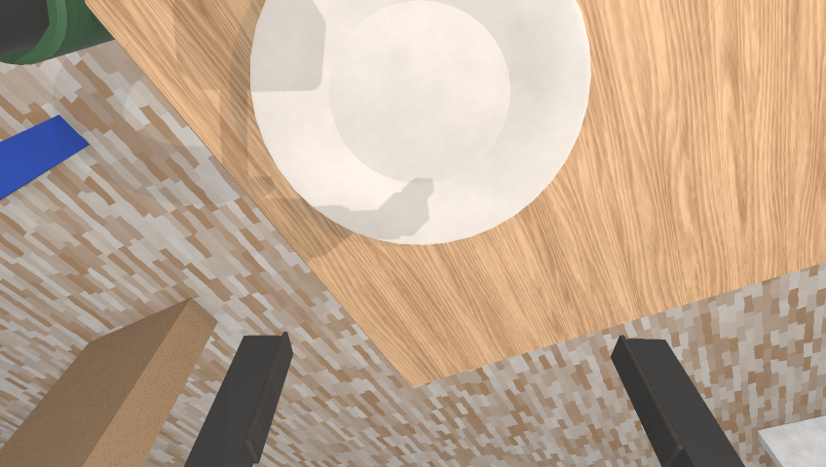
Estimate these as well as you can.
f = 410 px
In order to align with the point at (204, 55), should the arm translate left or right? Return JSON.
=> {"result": "left"}
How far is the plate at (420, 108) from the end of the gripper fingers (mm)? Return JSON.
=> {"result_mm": 201}
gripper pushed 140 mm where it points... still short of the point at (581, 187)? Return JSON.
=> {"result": true}
